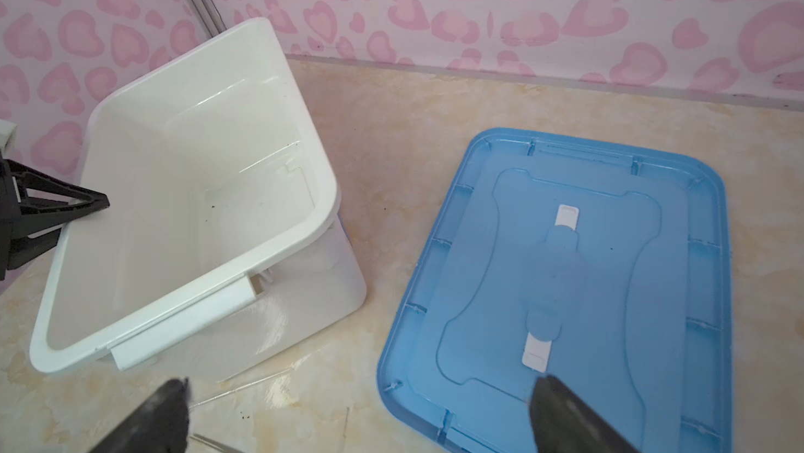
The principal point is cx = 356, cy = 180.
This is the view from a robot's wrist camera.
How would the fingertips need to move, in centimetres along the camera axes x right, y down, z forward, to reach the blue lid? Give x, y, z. 21.5, 4.3, 23.5
